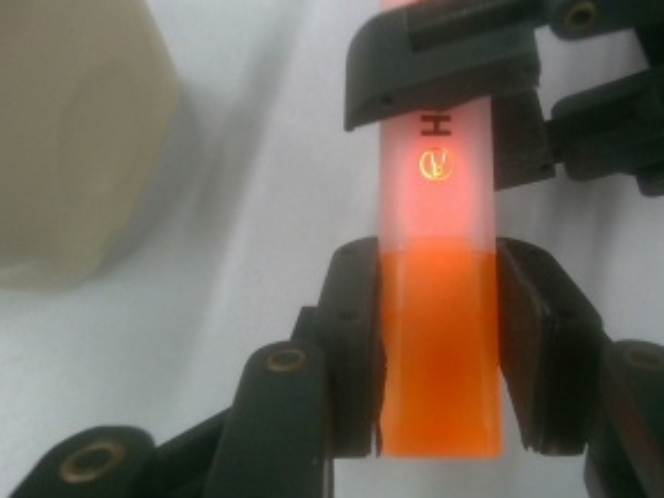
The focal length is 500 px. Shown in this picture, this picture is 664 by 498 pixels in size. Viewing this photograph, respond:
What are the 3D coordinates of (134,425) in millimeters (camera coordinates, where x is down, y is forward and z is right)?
(50, 148, -55)

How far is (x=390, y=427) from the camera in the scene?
3.07 inches

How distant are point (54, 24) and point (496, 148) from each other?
0.092m

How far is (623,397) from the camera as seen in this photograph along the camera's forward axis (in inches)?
2.31

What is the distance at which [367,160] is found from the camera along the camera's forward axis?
16.5 centimetres

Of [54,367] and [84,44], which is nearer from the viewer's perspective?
[84,44]

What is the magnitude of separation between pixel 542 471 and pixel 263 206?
0.391 ft

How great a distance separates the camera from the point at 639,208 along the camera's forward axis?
0.536 ft

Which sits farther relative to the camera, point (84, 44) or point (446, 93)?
point (84, 44)

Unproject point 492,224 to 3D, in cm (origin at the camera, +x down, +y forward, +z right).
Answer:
(-0.4, 8.5, 2.8)

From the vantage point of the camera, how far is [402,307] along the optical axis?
81mm

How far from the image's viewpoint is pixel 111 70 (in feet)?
0.389

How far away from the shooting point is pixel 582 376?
0.068 m

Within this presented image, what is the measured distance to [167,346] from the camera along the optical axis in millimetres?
152

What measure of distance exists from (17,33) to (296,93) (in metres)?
0.092

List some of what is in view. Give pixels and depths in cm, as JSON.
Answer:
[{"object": "orange cap", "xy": [439, 363], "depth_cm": 7.8}]

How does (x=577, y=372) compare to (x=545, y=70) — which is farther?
(x=545, y=70)
